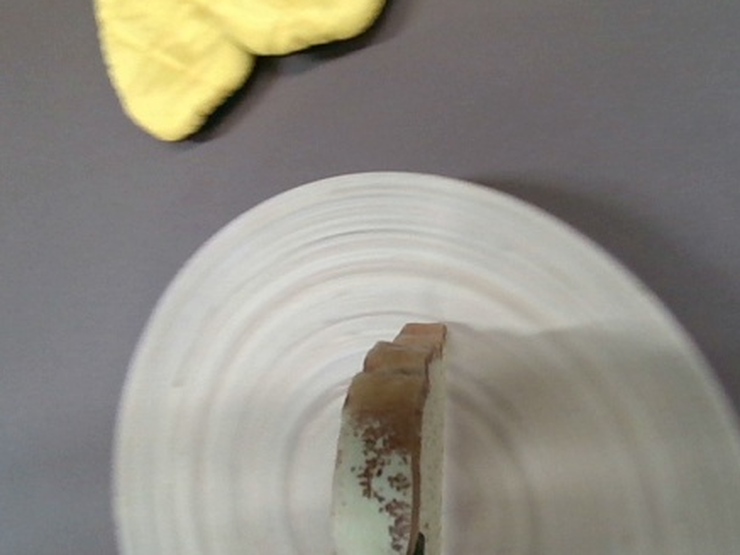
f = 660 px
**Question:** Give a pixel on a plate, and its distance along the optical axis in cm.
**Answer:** (591, 481), 24.0 centimetres

